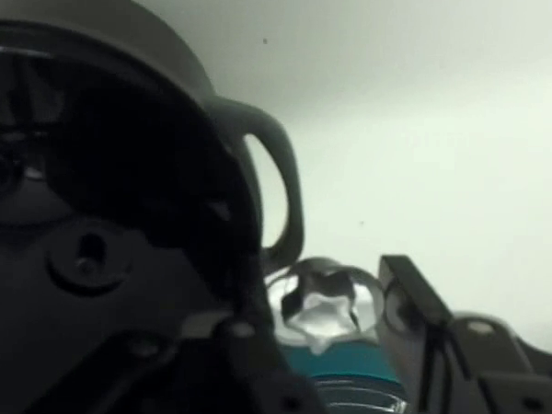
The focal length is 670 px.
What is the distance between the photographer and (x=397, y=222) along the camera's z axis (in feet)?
0.905

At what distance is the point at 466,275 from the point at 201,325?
0.143 metres

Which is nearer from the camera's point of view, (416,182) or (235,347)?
(235,347)

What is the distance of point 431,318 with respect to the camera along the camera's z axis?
0.138m

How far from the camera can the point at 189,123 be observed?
6.93 inches

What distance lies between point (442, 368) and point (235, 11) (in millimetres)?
143

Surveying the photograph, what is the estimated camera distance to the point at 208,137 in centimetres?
17.7

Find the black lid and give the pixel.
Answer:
(5, 120)

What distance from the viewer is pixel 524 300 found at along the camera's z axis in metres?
0.302

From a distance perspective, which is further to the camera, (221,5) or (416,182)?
(416,182)

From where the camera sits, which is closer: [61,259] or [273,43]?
[61,259]

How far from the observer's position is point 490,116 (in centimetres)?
25.8

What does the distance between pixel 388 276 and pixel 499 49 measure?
120mm

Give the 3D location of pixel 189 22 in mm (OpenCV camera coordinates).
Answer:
(-30, -63, 228)

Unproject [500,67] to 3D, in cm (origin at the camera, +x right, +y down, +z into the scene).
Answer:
(7.8, -4.9, 24.9)

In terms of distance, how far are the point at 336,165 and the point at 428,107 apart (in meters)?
0.039

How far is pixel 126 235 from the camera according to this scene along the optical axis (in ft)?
0.569

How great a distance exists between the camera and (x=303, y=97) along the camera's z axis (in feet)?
0.807
